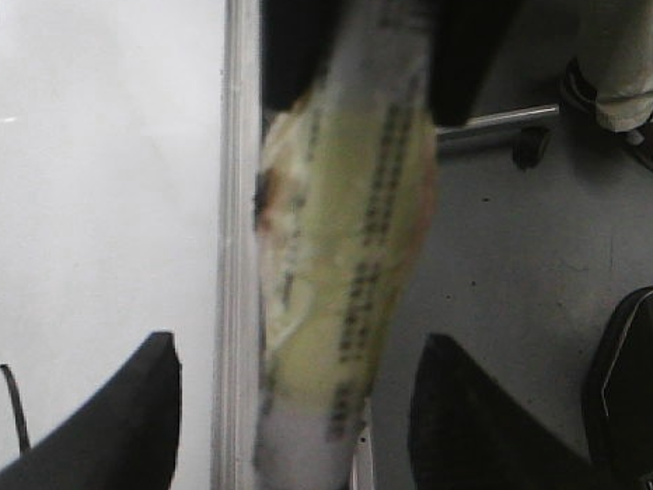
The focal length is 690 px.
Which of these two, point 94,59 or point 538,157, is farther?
point 538,157

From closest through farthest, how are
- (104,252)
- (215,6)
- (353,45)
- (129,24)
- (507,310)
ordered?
(353,45) < (104,252) < (129,24) < (215,6) < (507,310)

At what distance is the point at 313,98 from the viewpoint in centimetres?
8.7

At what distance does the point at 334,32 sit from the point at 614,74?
0.96m

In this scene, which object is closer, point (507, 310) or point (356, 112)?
point (356, 112)

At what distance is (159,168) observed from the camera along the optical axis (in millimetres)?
273

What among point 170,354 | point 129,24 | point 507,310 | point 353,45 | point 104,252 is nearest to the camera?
point 353,45

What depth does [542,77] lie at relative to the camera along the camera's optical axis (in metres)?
1.20

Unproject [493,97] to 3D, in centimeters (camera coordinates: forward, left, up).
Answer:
(121.4, -29.4, 26.0)

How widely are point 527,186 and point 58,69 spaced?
99.7 centimetres

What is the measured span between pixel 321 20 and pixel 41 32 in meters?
0.21

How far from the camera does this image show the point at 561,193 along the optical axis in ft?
3.73

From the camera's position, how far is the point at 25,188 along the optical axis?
9.30 inches

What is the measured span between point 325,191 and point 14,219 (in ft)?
0.58

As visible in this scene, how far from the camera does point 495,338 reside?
108.2cm

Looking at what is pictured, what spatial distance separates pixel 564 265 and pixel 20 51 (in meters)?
0.98

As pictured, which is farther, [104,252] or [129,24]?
[129,24]

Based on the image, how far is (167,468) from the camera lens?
106 mm

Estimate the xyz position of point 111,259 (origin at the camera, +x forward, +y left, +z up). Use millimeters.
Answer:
(249, 78, -5)

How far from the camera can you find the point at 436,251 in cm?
115.0

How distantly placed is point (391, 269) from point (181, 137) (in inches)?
8.21

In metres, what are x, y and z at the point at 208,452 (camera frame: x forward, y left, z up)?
(0.253, 0.042, -0.074)

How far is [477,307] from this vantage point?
1104 mm
